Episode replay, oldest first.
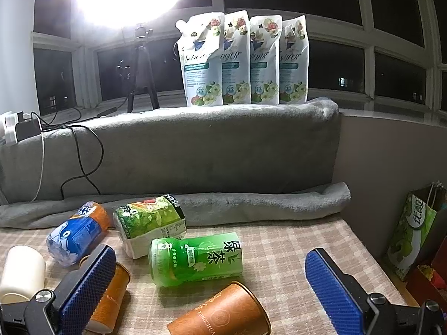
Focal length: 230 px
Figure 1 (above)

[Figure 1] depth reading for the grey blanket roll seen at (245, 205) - 392 millimetres
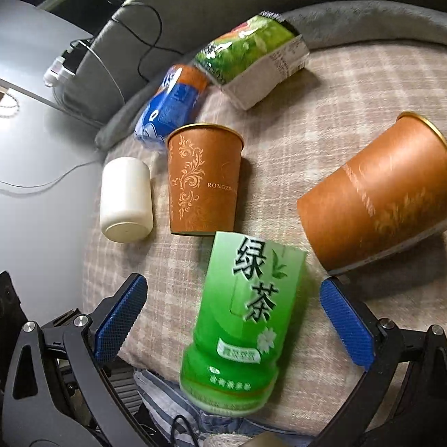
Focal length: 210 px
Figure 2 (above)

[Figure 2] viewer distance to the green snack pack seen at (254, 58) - 146 millimetres
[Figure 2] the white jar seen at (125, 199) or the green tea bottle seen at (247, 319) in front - The green tea bottle
